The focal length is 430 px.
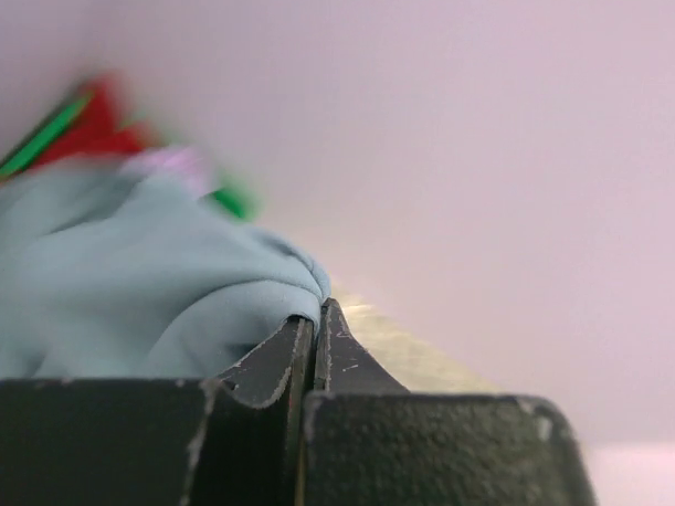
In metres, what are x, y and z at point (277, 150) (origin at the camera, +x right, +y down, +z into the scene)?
(-0.073, -0.124, 0.528)

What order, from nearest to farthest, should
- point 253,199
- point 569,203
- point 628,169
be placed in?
point 628,169, point 569,203, point 253,199

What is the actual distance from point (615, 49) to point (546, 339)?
1.521 ft

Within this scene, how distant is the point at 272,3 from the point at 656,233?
0.447m

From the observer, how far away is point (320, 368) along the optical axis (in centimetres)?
8.9

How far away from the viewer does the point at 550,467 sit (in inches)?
1.17

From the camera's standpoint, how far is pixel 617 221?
45.2cm

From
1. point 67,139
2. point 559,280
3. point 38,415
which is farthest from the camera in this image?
point 559,280

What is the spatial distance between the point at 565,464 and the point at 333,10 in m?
0.410

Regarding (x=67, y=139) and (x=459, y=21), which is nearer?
(x=459, y=21)

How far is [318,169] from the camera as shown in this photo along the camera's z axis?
20.86 inches

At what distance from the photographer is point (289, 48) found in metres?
0.413

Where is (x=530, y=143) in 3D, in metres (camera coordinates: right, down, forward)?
(0.185, -0.105, 0.413)

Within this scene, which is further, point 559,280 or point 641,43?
point 559,280

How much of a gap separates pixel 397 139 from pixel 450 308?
32.8cm

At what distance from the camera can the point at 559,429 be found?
0.105ft

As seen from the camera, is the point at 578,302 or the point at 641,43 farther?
the point at 578,302

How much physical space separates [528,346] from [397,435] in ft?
2.460

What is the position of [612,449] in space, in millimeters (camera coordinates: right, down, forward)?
(604, 431, 935)

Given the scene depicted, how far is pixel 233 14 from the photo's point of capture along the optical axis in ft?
1.326

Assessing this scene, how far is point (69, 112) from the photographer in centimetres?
49.9

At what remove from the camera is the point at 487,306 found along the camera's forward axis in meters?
0.647

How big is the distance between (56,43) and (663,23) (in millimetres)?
501
